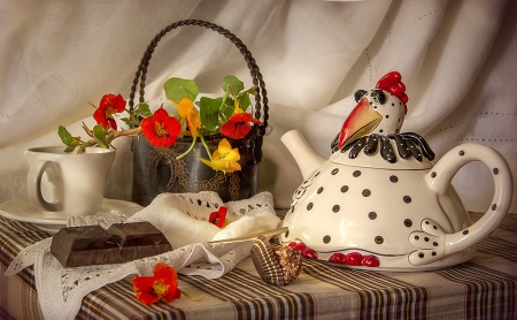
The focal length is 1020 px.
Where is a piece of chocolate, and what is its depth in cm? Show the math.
Position in the image: (107, 244)
Edges: (51, 248), (166, 240)
Size in the image = sqrt((166 - 51)^2 + (248 - 240)^2) = 115 px
Physical size ≈ 11.8 cm
Distance = focal length * physical size / size in the image = 1020 * 11.8 / 115 = 104.7 cm
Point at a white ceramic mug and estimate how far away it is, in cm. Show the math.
Position in the image: (68, 180)
Edges: (28, 184), (107, 175)
Size in the image = sqrt((107 - 28)^2 + (184 - 175)^2) = 80 px
Physical size ≈ 9.6 cm
Distance = focal length * physical size / size in the image = 1020 * 9.6 / 80 = 122.4 cm
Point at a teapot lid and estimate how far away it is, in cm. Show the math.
Position in the image: (387, 152)
Edges: (331, 155), (432, 152)
Size in the image = sqrt((432 - 331)^2 + (155 - 152)^2) = 101 px
Physical size ≈ 10.8 cm
Distance = focal length * physical size / size in the image = 1020 * 10.8 / 101 = 109.1 cm
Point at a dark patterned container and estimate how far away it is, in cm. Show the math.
Position in the image: (188, 167)
Edges: (182, 192), (228, 31)
Size in the image = sqrt((228 - 182)^2 + (192 - 31)^2) = 167 px
Physical size ≈ 21.4 cm
Distance = focal length * physical size / size in the image = 1020 * 21.4 / 167 = 130.7 cm
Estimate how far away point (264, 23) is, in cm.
148.4
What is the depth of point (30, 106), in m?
1.374
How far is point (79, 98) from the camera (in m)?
1.413
